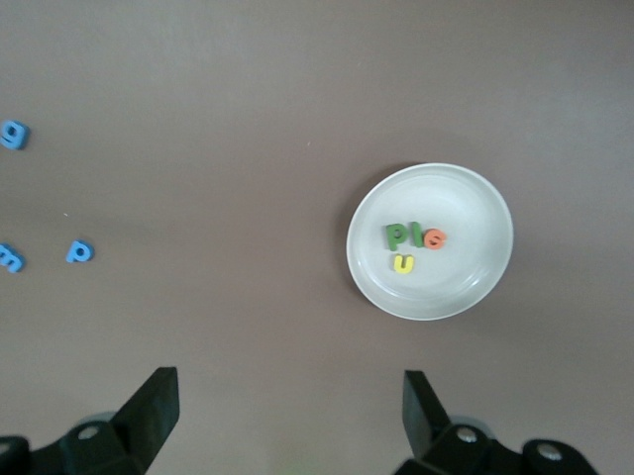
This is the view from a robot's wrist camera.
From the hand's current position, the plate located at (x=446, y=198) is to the right.
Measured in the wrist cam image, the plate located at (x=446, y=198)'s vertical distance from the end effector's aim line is 7 cm up.
